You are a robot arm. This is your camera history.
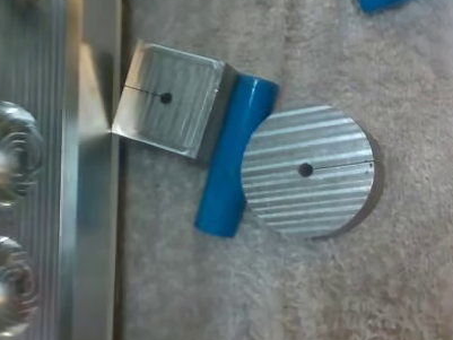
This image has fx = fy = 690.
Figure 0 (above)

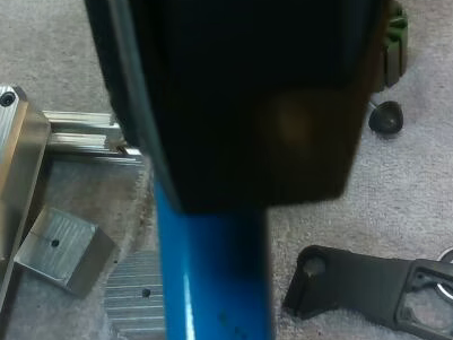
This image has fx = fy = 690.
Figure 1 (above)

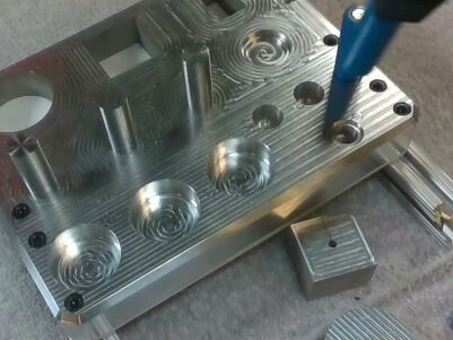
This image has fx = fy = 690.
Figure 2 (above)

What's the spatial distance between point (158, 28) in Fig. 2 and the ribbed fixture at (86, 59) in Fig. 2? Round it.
5 cm
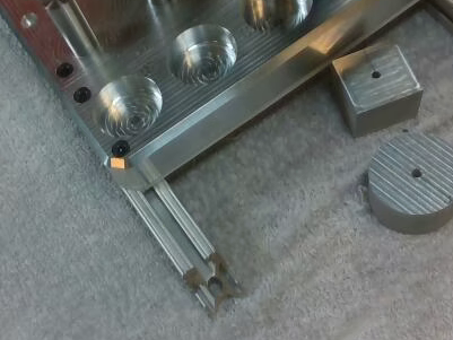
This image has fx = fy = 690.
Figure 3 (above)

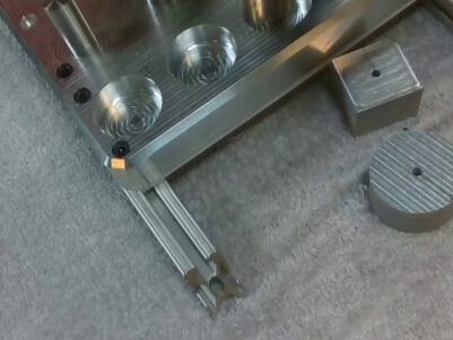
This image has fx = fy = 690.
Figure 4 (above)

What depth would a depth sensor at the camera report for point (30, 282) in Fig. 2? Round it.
43 cm
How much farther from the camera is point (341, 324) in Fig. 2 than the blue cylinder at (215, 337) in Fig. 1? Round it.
29 cm
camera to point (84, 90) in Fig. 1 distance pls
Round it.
47 cm
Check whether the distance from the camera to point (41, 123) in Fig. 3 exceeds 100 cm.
no
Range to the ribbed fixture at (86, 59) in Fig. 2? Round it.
45 cm
